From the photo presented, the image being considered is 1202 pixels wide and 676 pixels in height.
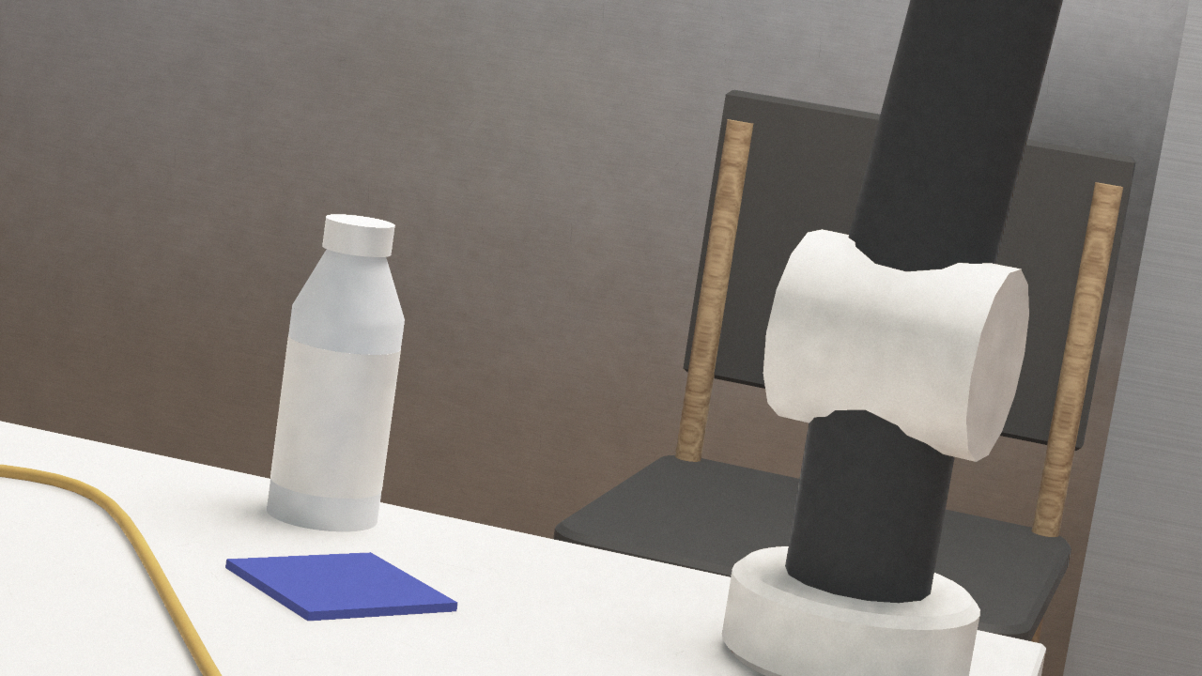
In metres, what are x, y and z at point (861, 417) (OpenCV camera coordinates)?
(0.100, 0.030, 0.937)

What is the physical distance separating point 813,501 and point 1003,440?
248.8cm

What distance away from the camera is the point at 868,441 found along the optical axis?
93.7 cm

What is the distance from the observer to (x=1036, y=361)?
2.468m

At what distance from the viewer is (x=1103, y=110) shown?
10.825ft

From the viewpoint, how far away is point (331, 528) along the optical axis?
3.486 ft

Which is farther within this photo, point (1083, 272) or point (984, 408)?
point (1083, 272)

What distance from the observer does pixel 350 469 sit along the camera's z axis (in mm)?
1060

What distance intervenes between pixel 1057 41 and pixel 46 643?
8.608 ft

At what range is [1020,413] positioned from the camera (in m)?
2.479

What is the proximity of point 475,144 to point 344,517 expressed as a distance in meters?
2.527

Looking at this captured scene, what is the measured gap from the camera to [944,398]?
91.6 centimetres

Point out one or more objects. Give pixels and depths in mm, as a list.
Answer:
- tile (340, 586): 971 mm

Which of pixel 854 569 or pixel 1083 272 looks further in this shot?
pixel 1083 272

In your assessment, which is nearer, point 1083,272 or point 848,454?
point 848,454

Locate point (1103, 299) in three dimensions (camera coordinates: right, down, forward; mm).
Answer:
(501, -38, 2441)

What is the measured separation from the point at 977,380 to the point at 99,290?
2998 mm

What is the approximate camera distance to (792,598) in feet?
3.078
